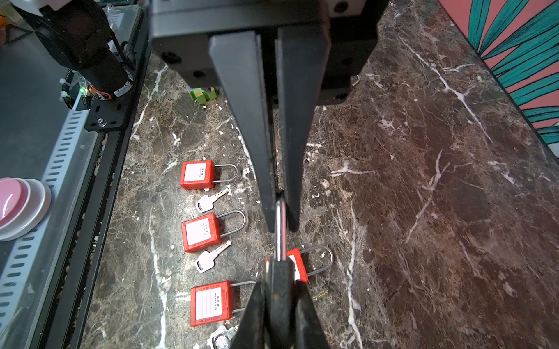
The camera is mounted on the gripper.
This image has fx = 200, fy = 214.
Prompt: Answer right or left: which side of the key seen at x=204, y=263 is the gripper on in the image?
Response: right

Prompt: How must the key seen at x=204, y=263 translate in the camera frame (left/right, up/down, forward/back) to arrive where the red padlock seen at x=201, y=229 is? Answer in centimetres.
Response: left 0.5 centimetres, up 4.3 centimetres, back 0.0 centimetres

